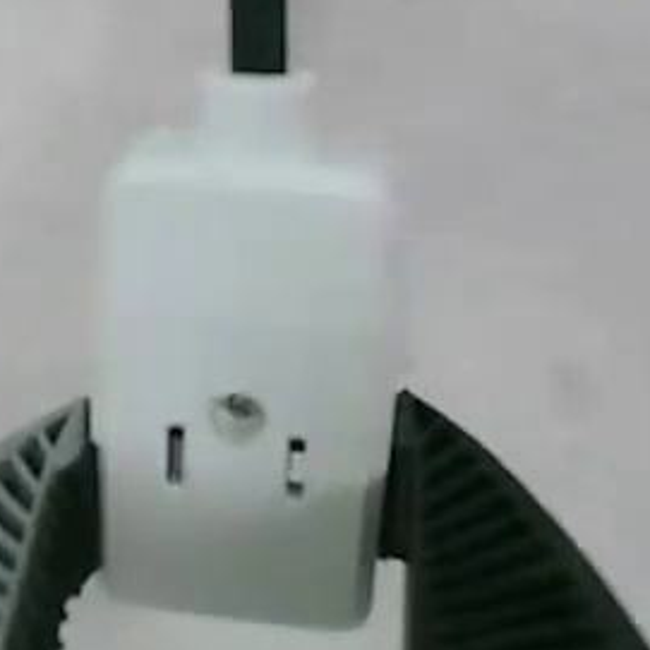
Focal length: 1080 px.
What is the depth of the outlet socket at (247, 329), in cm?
10.7
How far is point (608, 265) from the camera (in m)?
0.138
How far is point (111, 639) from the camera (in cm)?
16.3
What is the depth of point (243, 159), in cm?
10.4
